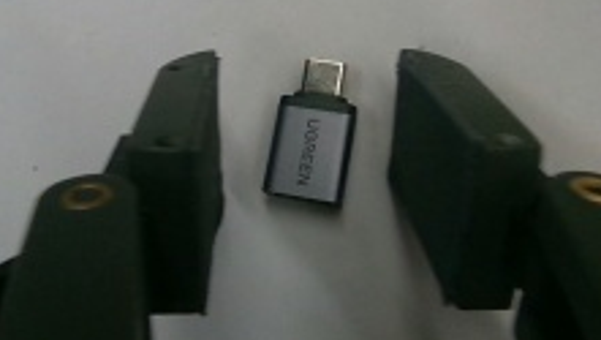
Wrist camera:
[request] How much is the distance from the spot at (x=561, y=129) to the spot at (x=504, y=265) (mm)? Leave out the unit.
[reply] 38
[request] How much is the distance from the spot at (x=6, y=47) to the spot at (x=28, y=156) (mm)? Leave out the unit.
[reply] 26
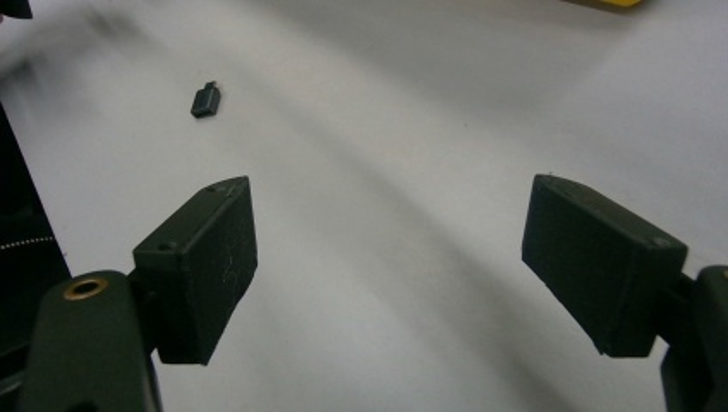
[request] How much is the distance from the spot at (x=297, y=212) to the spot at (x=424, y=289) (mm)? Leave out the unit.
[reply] 69
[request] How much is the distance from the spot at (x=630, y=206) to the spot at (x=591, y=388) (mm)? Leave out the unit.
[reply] 66
